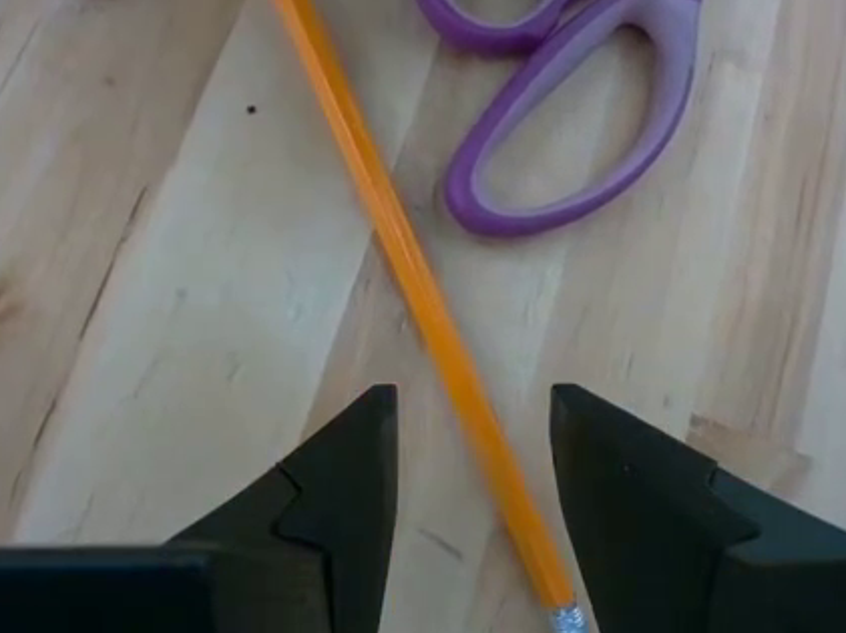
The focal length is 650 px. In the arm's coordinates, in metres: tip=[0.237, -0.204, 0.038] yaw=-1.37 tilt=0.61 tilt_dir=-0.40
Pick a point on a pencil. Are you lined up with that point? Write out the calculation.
Pencil: at (463, 382)
Where the gripper would land, going straight down: (406, 409)
Offset right in the picture: about 0.011 m
Offset up in the picture: about 0.006 m
Picture right, in the arm's axes = (cos(yaw), sin(yaw)) = (cos(-1.37), sin(-1.37)) = (0.199, -0.980)
Picture up, in the arm's axes = (-sin(yaw), cos(yaw)) = (0.980, 0.199)
Move = offset right * picture right + offset up * picture up = 0.011 * (0.199, -0.980) + 0.006 * (0.980, 0.199) = (0.008, -0.010) m
Goal = tip + move = (0.237, -0.204) + (0.008, -0.010) = (0.245, -0.214) m
Length of the move = sqrt(0.008^2 + (-0.010)^2) = 0.013 m
Lined up (within 0.02 m)? 0.013 < 0.02, so yes
